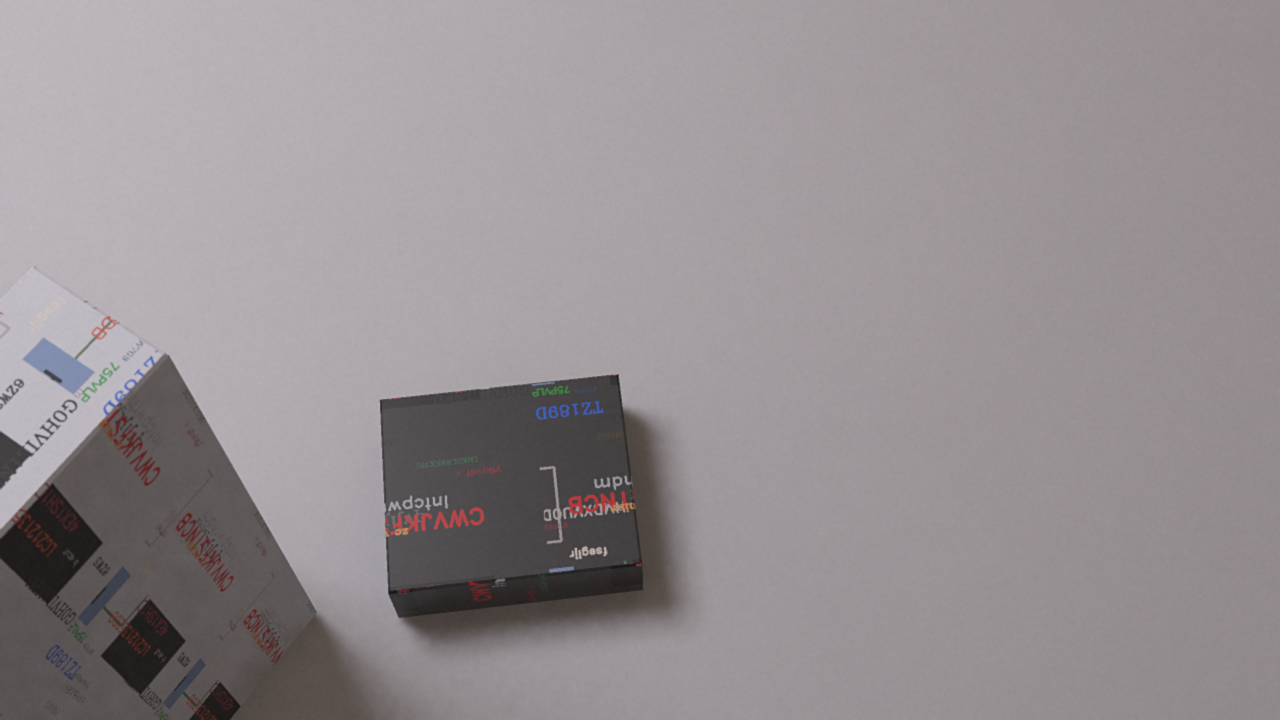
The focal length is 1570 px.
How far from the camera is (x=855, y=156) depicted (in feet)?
1.88

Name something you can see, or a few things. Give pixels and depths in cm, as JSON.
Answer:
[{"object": "box", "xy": [508, 496], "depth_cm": 48.4}]

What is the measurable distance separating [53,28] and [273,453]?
0.681 ft

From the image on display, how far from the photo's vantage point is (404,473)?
0.49 m

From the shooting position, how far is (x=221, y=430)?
52.1 centimetres

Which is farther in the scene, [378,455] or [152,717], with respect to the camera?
[378,455]

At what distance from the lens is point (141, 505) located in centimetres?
36.3

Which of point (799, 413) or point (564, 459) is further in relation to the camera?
point (799, 413)

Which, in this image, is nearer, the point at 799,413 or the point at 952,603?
the point at 952,603

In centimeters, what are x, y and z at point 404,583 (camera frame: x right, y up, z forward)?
(-7.1, -6.7, 47.1)

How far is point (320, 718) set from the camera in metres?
0.48

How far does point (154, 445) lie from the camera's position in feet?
1.16

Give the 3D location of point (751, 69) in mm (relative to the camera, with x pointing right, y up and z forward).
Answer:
(42, 109, 590)

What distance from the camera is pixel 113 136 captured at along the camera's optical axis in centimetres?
57.8

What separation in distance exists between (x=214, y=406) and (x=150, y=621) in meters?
0.14

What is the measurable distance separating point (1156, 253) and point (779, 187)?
0.13 metres

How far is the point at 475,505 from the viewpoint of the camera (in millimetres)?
483

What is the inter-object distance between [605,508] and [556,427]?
0.03 m
